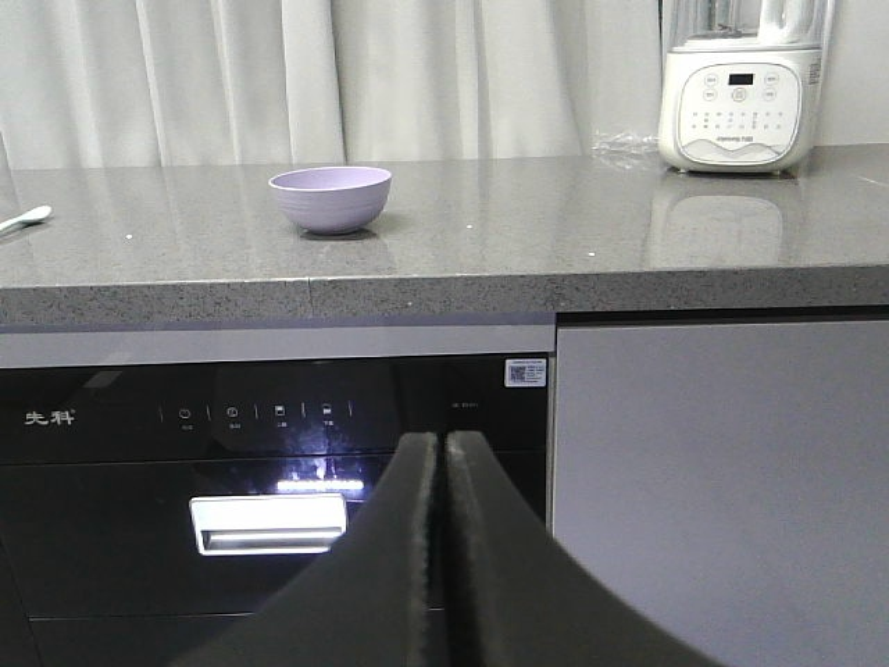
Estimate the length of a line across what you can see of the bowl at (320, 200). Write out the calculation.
Real span ≈ 11.4 cm
Endpoints: (278, 204), (386, 196)
Apparent span = sqrt((386 - 278)^2 + (204 - 196)^2) = 108 px
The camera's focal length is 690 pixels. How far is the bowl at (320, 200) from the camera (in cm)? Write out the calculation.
Distance from the camera = focal length * real span / apparent span = 690 * 11.4 / 108 = 72.8 cm
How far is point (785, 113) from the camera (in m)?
0.905
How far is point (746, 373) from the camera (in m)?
0.663
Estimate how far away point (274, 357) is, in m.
0.669
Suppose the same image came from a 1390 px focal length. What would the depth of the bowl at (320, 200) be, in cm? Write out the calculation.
Distance from the camera = focal length * real span / apparent span = 1390 * 11.4 / 108 = 146.7 cm
